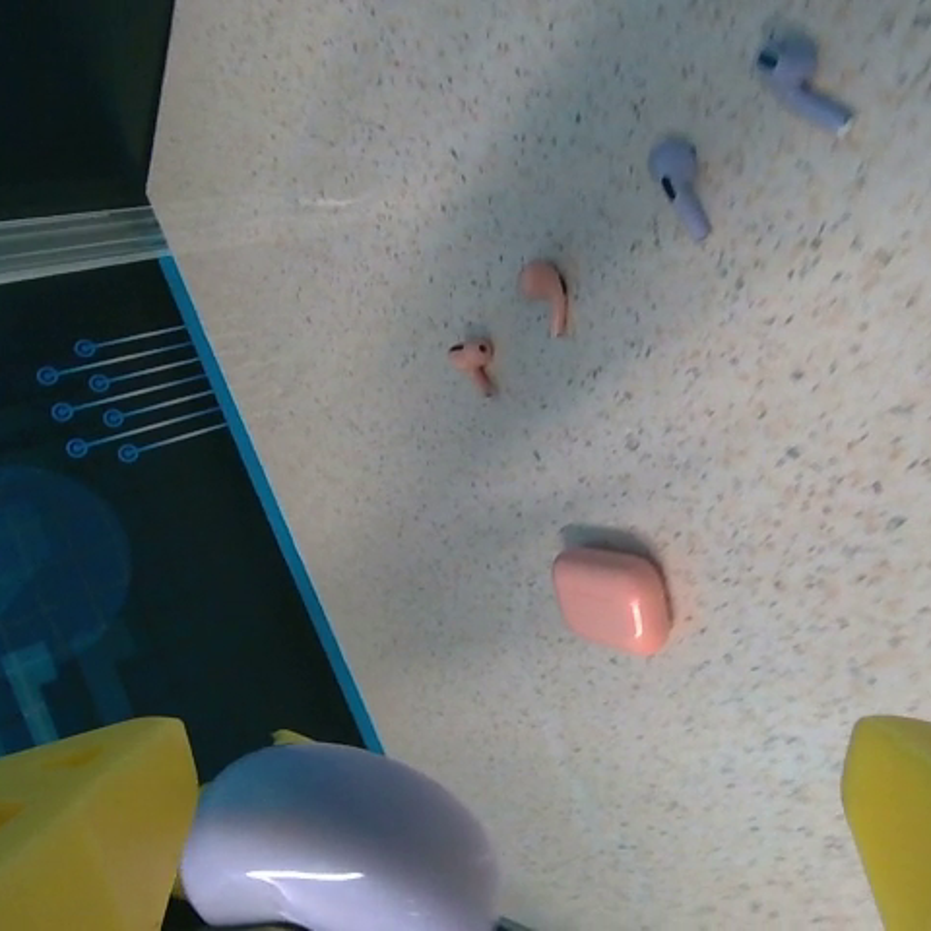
Compute the x-y correction (tool frame, no approach) needed to point the gripper at the small pale earbud at (544, 282).
=> right by 1.3 cm, then up by 0.6 cm
I'm trying to aim at the purple earbud at (788, 53) — tell me the sideways and up/down shift.
=> right by 7.3 cm, then up by 8.4 cm
How far ahead of your fingertips is the purple earbud at (788, 53), counting only the way the gripper faces?
=> 16.1 cm
Camera distance of the pink case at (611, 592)?
=> 31.7 cm
